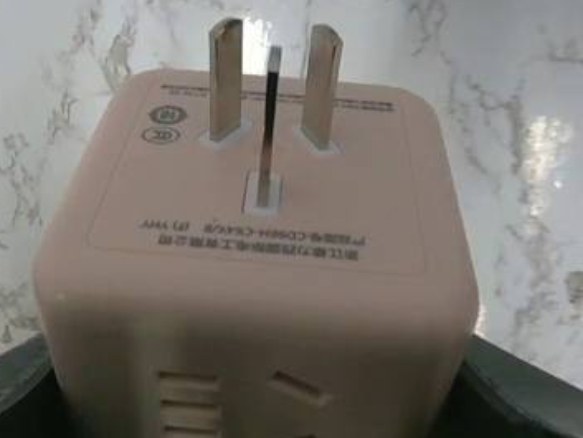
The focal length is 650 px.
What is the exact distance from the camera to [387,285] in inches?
3.10

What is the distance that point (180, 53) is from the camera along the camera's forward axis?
24.0 cm

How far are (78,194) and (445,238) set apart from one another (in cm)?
5.0

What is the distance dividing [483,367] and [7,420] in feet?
0.216

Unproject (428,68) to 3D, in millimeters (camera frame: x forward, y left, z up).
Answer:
(221, -46, 51)

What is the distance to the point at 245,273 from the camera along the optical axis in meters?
0.078

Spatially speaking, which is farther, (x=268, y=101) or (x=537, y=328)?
(x=537, y=328)

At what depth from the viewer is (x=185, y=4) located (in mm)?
233

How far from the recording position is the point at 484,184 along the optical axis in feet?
0.758

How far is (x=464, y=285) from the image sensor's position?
0.266ft

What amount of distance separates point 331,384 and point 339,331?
0.010 meters

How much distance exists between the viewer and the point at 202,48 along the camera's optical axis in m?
0.238

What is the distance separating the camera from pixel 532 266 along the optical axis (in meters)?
0.238

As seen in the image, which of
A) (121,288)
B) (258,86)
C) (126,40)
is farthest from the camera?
(126,40)

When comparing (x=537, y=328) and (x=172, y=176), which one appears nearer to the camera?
(x=172, y=176)

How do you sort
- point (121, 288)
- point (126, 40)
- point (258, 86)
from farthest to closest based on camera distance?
point (126, 40), point (258, 86), point (121, 288)

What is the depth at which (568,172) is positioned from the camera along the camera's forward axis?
0.222 m

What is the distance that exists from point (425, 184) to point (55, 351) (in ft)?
0.185

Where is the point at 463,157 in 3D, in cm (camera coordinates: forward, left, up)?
(22.9, -6.0, 2.2)

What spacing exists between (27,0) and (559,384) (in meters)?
0.237

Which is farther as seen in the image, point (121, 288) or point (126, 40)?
point (126, 40)

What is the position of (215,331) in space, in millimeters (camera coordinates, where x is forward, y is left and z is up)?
(79, 9, -14)
